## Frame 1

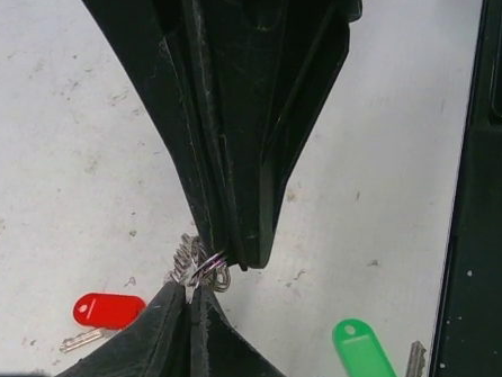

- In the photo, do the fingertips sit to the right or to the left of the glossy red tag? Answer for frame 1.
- Right
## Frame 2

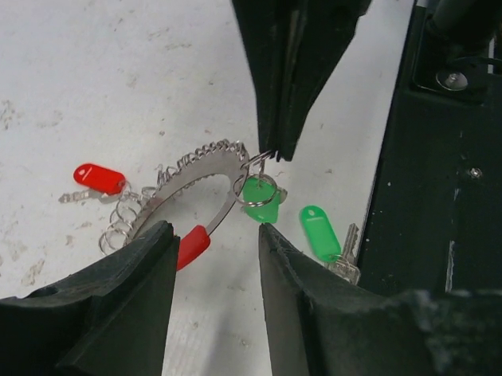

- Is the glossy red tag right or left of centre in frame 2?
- Left
